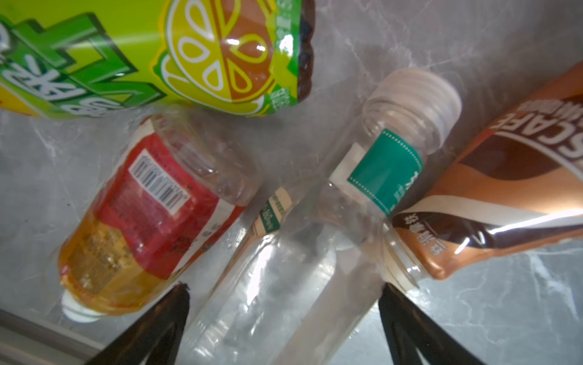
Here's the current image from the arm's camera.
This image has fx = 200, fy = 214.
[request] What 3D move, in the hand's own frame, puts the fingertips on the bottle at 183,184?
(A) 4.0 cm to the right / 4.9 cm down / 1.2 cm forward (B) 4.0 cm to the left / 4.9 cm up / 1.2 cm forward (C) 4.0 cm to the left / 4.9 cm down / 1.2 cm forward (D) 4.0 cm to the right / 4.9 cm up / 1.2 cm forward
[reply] (B)
